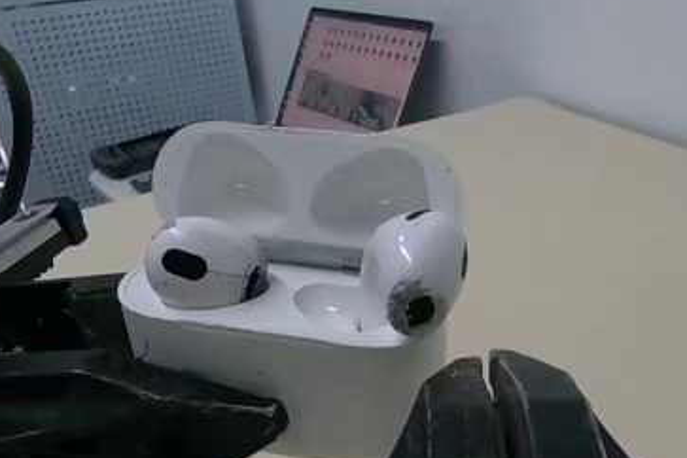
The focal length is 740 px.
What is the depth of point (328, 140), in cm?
12.9
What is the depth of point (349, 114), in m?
1.01
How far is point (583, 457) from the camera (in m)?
0.07
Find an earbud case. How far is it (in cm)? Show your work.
Location: (313, 193)
Endpoints: (273, 396), (305, 131)
Span in pixels = √((305 - 273)² + (396 - 131)²) = 267 px
True span ≈ 4.6 cm
Depth = focal length · true span / span in pixels = 740 · 4.6 / 267 = 12.7 cm
